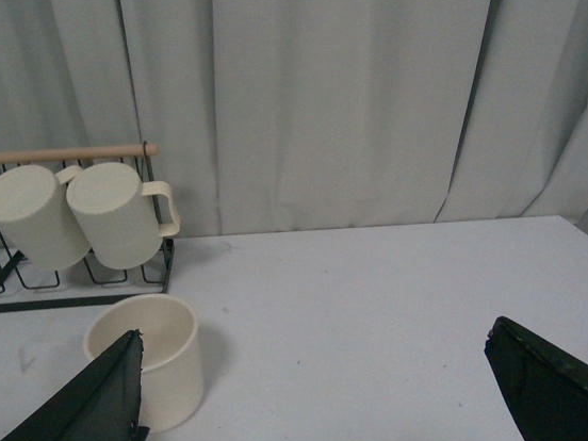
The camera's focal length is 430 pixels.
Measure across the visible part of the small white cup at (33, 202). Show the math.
Real span ≈ 11.3 cm
Opposite edges: (29, 165), (40, 266)
Span in pixels = √((40 - 29)² + (266 - 165)²) = 102 px
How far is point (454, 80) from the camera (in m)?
0.518
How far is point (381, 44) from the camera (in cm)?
49.7
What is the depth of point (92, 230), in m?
0.439
